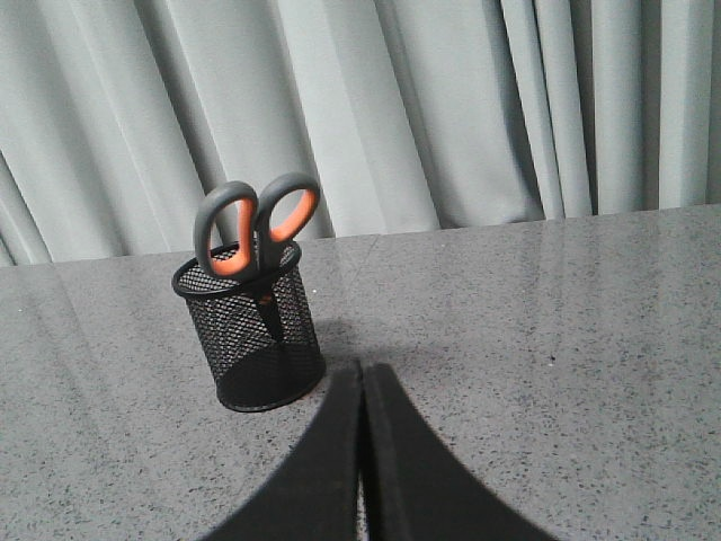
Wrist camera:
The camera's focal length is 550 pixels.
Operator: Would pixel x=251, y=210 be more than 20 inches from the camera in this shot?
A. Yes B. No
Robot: B.
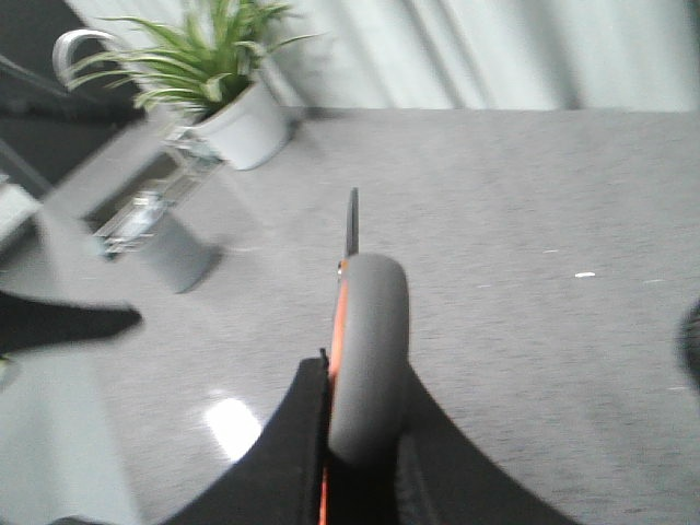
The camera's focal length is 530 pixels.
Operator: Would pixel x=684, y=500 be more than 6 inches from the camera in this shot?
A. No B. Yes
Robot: B.
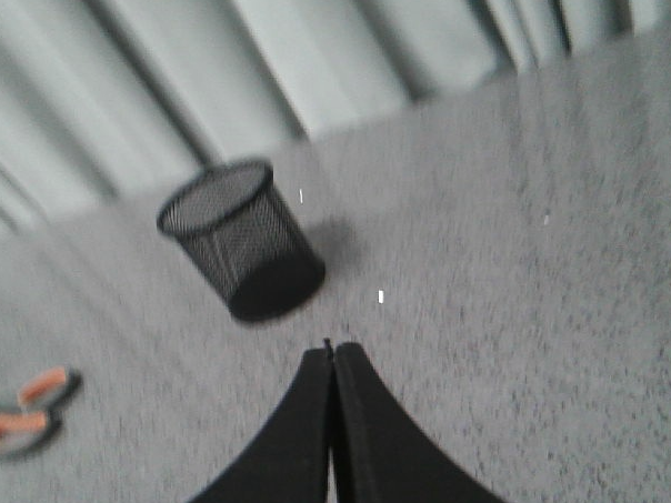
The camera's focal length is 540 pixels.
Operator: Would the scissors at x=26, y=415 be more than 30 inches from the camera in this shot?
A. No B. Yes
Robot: A.
